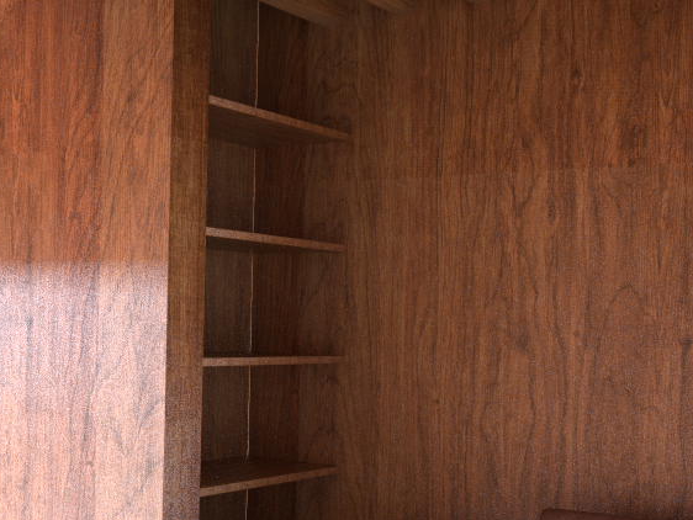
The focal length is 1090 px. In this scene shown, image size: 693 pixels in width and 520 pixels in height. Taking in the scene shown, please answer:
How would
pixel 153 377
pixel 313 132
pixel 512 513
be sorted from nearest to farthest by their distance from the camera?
pixel 153 377 < pixel 512 513 < pixel 313 132

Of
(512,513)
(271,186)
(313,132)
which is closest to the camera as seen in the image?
(512,513)

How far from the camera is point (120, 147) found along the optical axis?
3.21 meters

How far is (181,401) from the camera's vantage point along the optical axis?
3098 millimetres

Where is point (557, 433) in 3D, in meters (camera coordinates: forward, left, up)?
(3.26, -0.64, -0.52)

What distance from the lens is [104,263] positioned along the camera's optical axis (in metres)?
3.22

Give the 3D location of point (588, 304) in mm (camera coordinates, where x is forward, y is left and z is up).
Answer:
(3228, -723, -133)

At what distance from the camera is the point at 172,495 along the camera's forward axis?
3.06 m

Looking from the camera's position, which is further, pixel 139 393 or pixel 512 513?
pixel 512 513

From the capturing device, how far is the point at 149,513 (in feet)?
10.0

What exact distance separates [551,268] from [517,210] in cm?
22

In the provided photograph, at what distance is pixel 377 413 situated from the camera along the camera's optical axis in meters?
3.64

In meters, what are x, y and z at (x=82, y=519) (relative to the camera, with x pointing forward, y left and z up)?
(3.22, 0.78, -0.76)

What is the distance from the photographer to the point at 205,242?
3189 mm

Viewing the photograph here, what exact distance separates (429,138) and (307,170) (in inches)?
19.8

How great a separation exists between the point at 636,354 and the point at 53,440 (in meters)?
1.75

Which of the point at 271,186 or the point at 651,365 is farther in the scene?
the point at 271,186

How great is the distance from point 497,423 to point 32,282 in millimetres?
1490

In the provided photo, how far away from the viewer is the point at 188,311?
3127mm

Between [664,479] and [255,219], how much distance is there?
174 centimetres

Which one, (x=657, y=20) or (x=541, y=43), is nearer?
(x=657, y=20)

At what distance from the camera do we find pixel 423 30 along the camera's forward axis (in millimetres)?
3632

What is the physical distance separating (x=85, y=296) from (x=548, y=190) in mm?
1415
